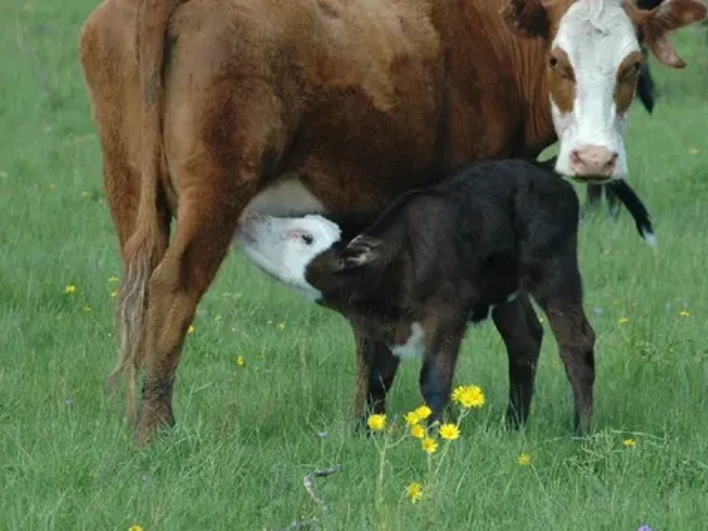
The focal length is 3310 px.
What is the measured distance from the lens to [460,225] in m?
11.0

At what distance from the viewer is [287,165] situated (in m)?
11.0

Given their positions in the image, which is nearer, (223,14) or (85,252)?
(223,14)

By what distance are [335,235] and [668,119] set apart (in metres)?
17.6

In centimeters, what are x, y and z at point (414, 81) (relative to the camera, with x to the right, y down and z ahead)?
(21, -64, 1155)

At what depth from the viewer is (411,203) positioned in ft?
36.6

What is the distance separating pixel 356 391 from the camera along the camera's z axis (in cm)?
1188

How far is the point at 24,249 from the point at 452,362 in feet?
22.6

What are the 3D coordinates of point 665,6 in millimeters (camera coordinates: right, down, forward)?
(1156, -960, 12281)

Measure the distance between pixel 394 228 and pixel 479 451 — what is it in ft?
3.28

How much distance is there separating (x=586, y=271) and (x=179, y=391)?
572cm

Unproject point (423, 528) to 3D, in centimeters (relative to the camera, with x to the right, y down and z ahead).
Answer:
(17, 66, 830)

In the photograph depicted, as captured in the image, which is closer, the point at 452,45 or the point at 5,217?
the point at 452,45

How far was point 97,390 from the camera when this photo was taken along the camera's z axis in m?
12.2

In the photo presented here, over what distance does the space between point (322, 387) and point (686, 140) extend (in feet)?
45.9

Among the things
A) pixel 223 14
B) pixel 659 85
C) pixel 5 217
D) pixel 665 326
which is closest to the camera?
pixel 223 14

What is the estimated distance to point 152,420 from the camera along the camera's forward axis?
10.8 meters

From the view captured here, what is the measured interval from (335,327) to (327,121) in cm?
431

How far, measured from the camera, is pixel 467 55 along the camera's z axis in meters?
12.0

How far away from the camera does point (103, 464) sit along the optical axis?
976cm

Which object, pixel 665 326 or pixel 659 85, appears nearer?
pixel 665 326

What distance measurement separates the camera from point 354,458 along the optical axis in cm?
1027

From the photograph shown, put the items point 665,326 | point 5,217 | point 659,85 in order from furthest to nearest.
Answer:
point 659,85
point 5,217
point 665,326
